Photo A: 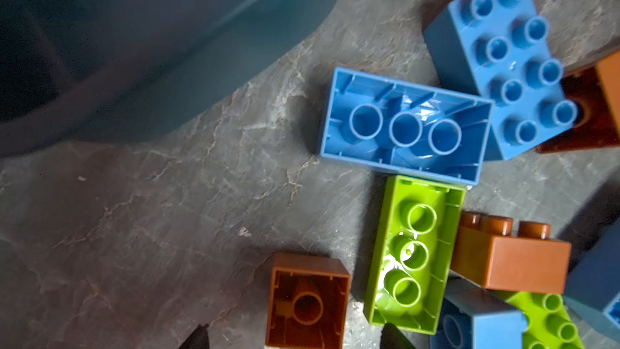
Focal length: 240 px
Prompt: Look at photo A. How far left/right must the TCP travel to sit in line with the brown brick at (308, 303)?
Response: Right by 7 mm

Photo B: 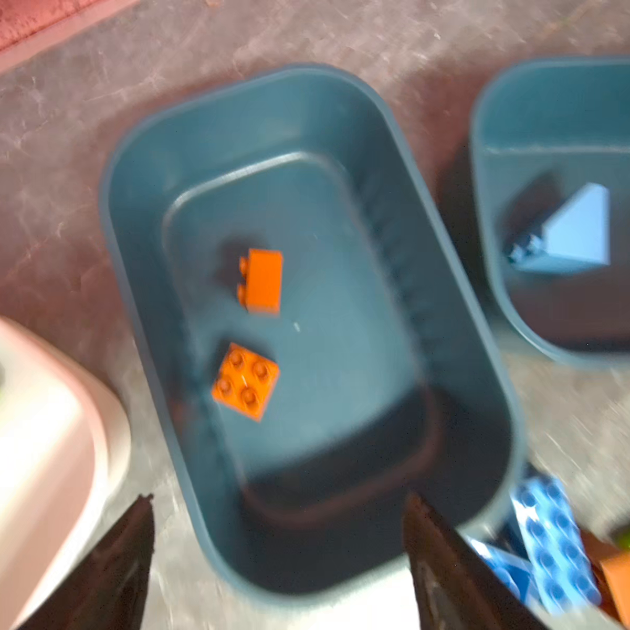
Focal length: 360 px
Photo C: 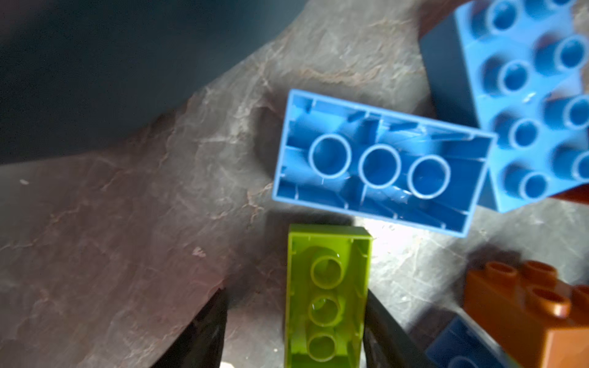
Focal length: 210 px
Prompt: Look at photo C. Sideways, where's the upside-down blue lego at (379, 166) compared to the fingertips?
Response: Right by 31 mm

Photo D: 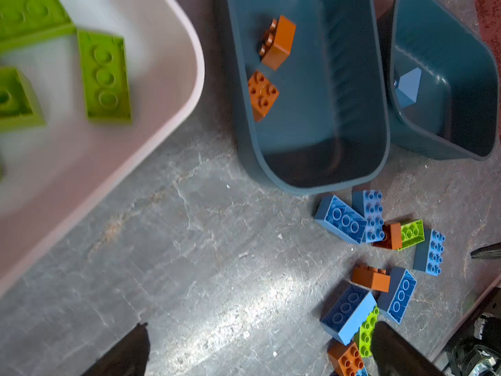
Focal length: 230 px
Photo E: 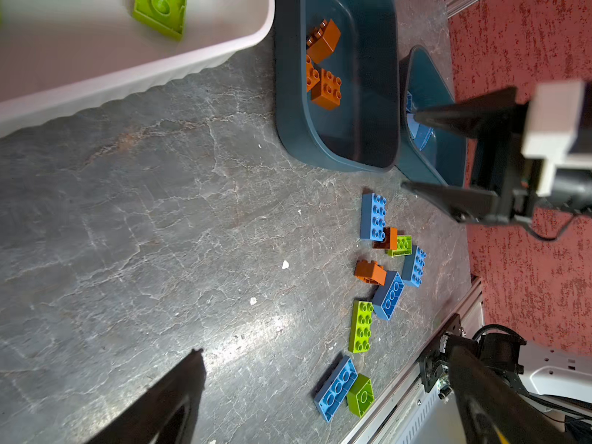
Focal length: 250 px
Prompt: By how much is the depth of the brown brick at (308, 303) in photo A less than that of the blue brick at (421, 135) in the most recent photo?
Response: 349 mm

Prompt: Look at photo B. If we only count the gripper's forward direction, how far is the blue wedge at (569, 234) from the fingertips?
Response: Around 153 mm

